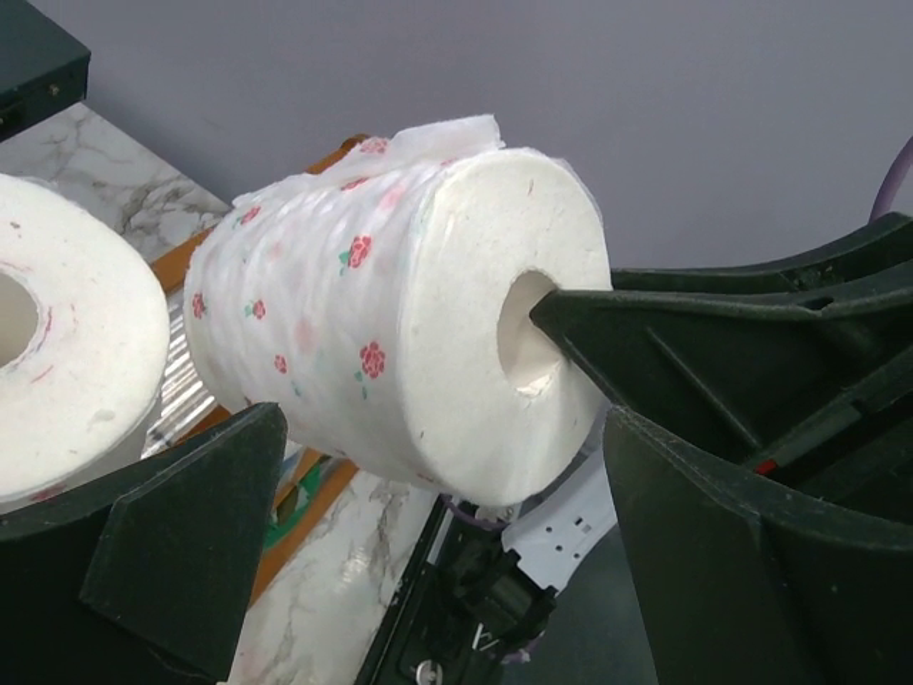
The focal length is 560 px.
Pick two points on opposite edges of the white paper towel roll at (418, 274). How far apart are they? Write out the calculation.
Actual size ≈ 10.4 cm
Endpoints: (347, 455), (481, 117)
Size in the image = √((481 - 347)² + (455 - 117)²) = 364 px
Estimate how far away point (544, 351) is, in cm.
19.1
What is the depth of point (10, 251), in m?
0.170
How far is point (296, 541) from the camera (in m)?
0.540
